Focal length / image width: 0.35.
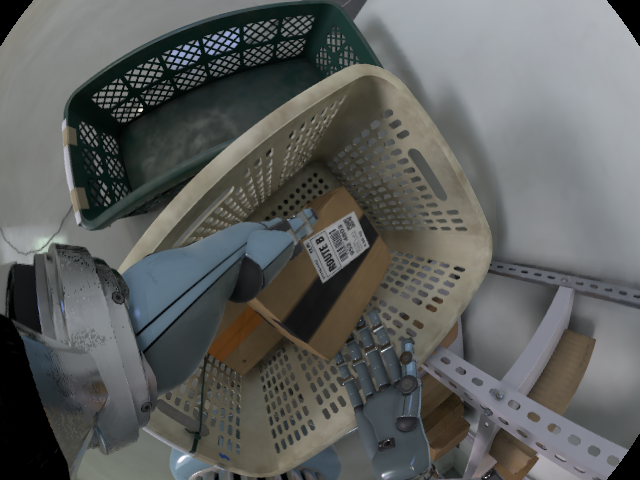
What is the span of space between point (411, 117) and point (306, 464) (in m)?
0.686

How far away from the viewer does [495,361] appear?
1.691 feet

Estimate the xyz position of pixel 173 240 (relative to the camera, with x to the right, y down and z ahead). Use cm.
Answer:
(-15.6, 0.1, 20.5)

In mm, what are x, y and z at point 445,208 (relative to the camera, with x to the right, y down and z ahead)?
(213, -53, 340)

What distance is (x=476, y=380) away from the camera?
636 mm

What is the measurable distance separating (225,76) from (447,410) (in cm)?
123.4

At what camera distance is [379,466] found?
0.495ft

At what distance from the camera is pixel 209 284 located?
0.070m

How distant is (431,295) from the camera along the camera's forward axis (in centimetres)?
35.4

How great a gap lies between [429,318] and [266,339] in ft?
1.063

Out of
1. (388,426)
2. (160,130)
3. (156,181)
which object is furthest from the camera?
(160,130)

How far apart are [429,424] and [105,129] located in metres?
1.281

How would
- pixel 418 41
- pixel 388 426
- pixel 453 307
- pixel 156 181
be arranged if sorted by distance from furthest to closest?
pixel 418 41, pixel 453 307, pixel 156 181, pixel 388 426

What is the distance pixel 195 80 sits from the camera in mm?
377

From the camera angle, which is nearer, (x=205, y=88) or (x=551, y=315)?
(x=551, y=315)

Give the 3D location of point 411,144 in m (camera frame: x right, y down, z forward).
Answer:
(0.136, -0.142, 0.296)

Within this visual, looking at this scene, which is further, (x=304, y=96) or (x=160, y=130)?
(x=160, y=130)

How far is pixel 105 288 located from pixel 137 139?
57.4 cm

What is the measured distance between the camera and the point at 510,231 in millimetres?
372

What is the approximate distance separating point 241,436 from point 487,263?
0.549 meters

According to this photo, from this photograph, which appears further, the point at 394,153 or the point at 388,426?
the point at 394,153

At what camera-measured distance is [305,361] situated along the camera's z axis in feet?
1.410

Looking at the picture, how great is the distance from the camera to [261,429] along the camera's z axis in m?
0.329
